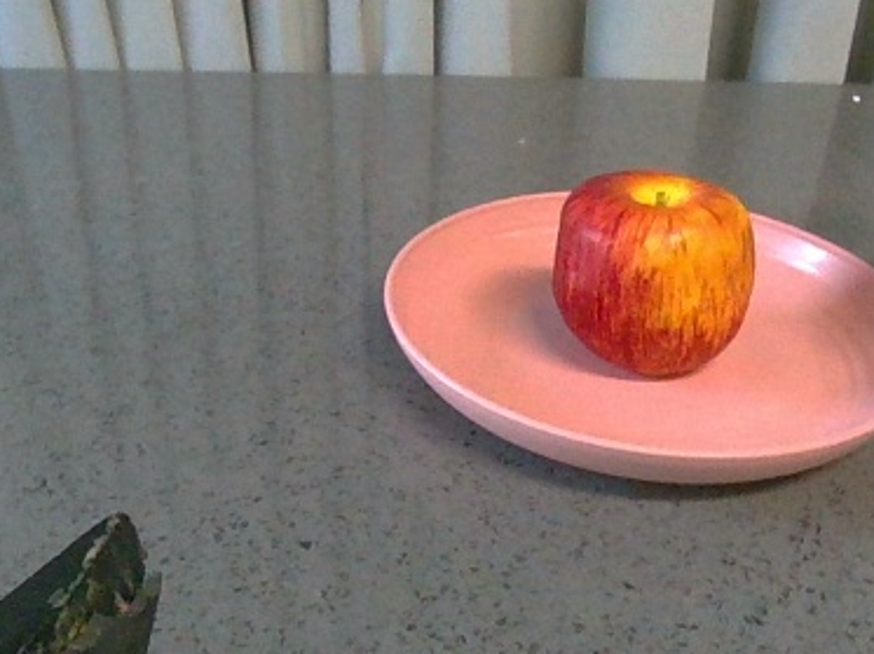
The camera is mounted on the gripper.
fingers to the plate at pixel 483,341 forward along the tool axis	22.4 centimeters.
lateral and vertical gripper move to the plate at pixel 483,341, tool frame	1.0 centimeters to the right / 11.0 centimeters down.
